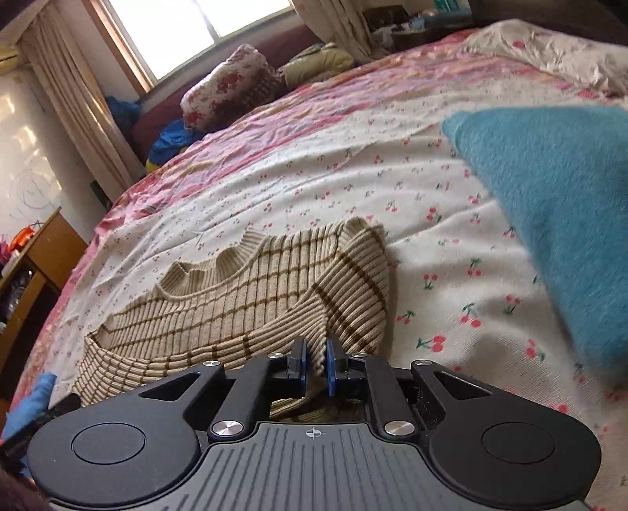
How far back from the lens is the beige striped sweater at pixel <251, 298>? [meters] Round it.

0.25 meters

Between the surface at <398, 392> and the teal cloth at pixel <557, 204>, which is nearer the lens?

The surface at <398, 392>

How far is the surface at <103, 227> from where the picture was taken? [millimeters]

911 millimeters

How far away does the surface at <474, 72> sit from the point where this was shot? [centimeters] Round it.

49 centimeters

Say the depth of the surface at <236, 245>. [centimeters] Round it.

31 centimeters

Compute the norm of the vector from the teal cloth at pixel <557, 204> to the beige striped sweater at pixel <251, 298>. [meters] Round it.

0.23 meters

